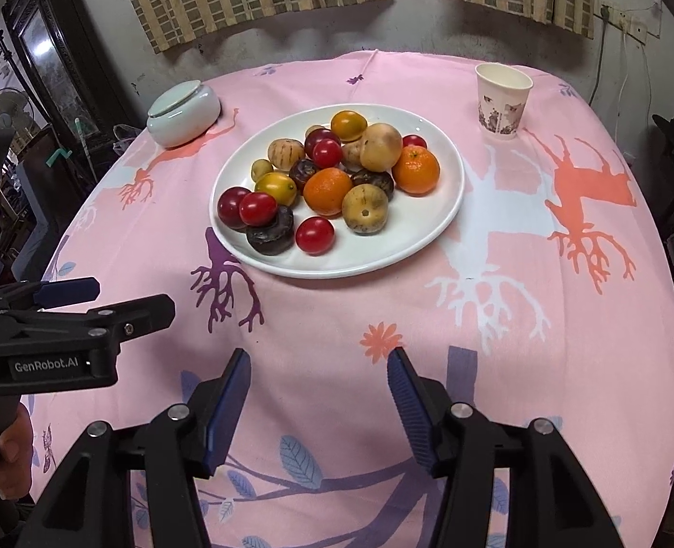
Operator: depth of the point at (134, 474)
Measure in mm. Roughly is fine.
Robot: 176 millimetres
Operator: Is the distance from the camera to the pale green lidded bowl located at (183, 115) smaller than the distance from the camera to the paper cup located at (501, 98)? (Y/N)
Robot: N
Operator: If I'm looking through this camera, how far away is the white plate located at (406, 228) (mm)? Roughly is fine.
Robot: 252 millimetres
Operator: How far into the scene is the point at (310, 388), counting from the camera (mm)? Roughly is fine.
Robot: 206 millimetres
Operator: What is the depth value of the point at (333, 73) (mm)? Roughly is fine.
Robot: 443 millimetres
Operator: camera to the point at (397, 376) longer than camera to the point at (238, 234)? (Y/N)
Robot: N
